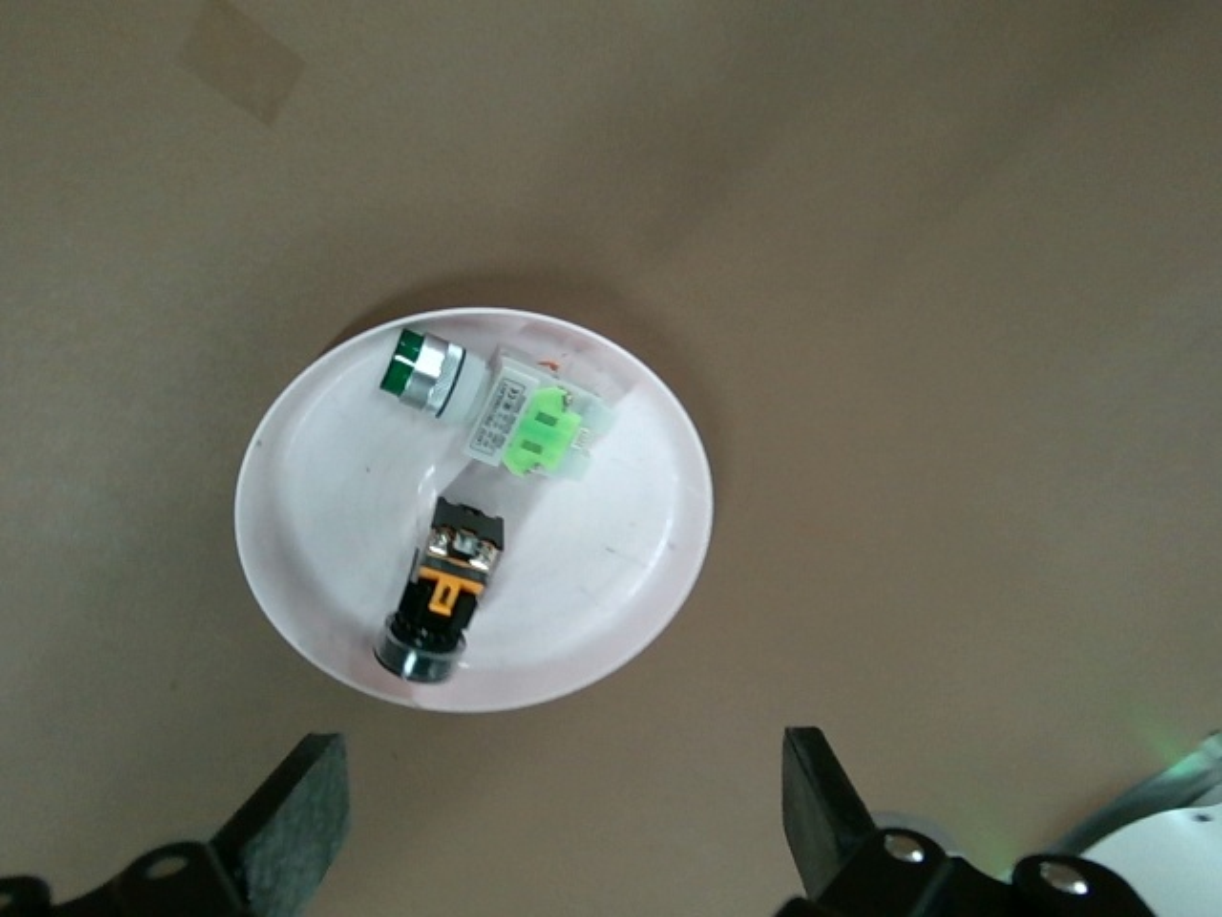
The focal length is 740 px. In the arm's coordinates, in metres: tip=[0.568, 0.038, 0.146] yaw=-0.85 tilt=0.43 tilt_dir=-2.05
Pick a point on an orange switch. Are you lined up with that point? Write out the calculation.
Orange switch: at (438, 593)
Spot straight below the gripper: (531, 479)
Gap right in the picture ≈ -0.039 m
Gap up in the picture ≈ -0.042 m
Picture right, in the arm's axes = (cos(yaw), sin(yaw)) = (cos(-0.85), sin(-0.85)) = (0.660, -0.751)
Picture up, in the arm's axes = (-sin(yaw), cos(yaw)) = (0.751, 0.660)
Move = gap right × picture right + gap up × picture up = -0.039 × (0.660, -0.751) + (-0.042) × (0.751, 0.660) = (-0.057, 0.002) m
Goal = tip + move = (0.568, 0.038) + (-0.057, 0.002) = (0.511, 0.040) m
Distance to move = √((-0.057)² + 0.002²) = 0.057 m
Lined up (within 0.02 m)? 0.057 ≥ 0.02, so no
